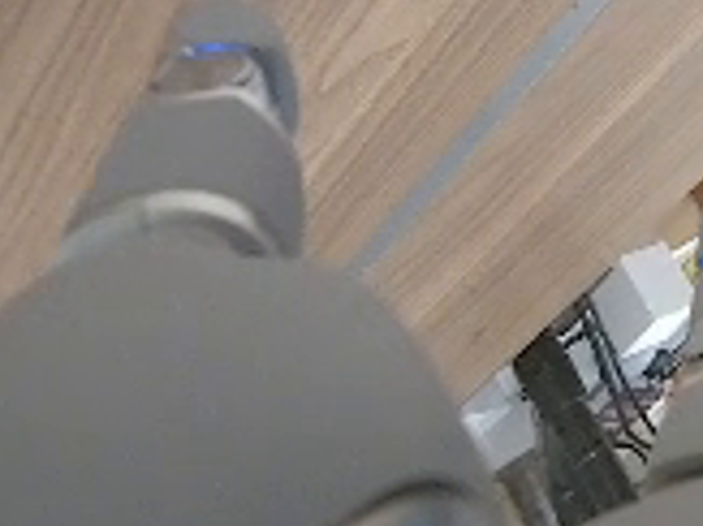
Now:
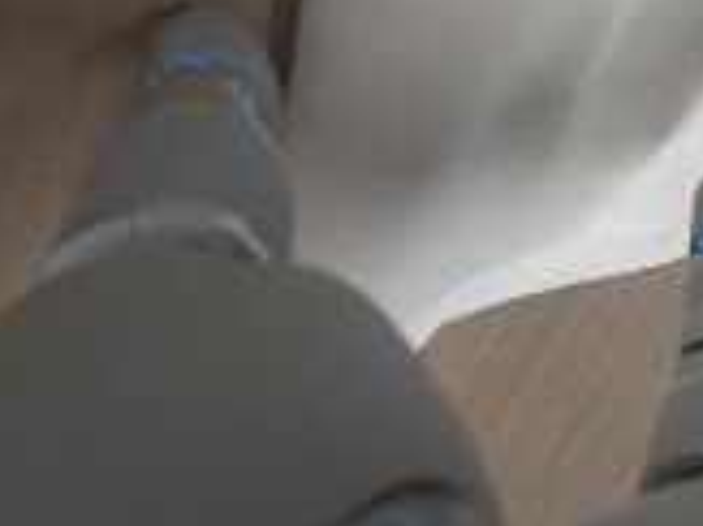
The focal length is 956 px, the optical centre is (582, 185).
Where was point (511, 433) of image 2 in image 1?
out of view
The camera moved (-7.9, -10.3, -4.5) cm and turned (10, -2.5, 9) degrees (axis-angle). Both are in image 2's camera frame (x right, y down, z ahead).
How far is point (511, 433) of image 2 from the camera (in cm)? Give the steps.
Match in image 1: out of view, so can't triangulate
Estimated depth ≈ 30.8 cm
